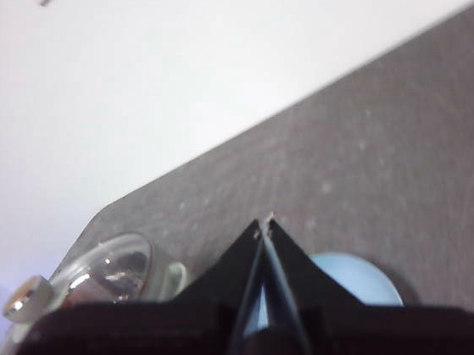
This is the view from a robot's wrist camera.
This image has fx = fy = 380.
Input: Using the camera on my hand, how far up or down is the blue plate seen at (x=354, y=279) from where I point (centimeters)?
Output: 18.3 centimeters down
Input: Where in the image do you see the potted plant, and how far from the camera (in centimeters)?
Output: I can't find the potted plant in this picture.
